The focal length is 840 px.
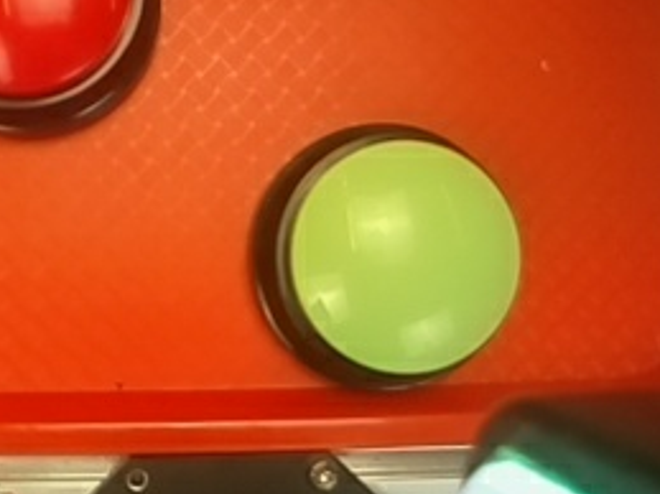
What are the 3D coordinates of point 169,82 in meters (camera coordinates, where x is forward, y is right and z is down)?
(0.279, -0.053, -0.055)

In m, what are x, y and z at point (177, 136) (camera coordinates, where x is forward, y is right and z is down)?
(0.279, -0.050, -0.037)

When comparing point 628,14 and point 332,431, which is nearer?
point 332,431

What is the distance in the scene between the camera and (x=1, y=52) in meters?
0.24

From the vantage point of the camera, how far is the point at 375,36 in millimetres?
296

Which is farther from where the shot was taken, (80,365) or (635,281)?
(635,281)

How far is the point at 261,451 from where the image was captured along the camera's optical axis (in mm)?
270

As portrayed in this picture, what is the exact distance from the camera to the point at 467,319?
0.867 feet

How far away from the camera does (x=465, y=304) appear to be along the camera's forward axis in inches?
10.40

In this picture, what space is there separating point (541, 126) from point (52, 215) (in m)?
0.17

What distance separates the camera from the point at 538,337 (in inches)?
12.01

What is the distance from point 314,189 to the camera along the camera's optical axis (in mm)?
256

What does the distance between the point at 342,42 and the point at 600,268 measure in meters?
0.12

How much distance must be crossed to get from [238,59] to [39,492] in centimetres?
16.0

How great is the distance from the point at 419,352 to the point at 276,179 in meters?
0.07

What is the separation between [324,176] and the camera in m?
0.26

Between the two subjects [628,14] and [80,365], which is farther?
[628,14]

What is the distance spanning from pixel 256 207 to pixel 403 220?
2.07 inches

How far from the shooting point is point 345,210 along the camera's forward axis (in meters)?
0.26

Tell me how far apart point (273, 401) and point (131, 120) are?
0.10 metres

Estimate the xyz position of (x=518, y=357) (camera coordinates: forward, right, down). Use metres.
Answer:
(0.303, 0.064, 0.038)
